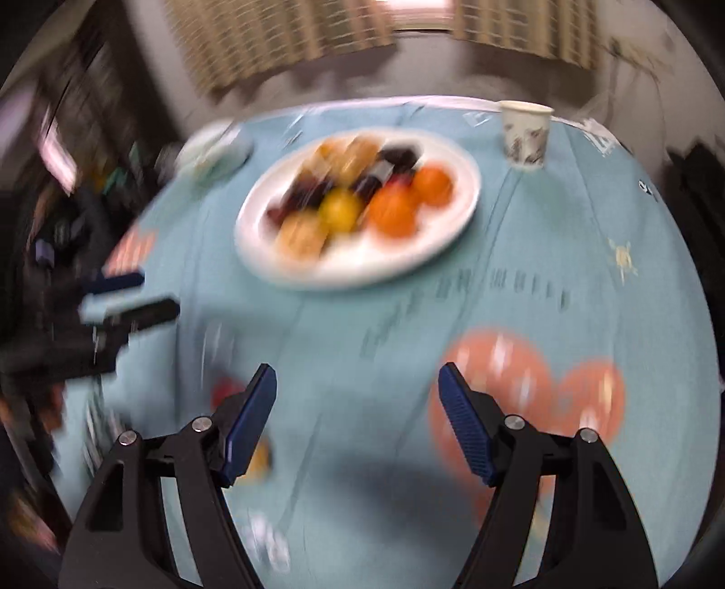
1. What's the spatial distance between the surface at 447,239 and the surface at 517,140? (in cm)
19 centimeters
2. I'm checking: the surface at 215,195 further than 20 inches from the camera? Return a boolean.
false
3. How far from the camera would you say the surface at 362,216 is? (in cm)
25 centimeters
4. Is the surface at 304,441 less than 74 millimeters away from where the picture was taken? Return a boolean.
false
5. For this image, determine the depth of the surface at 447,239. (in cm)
20 centimeters
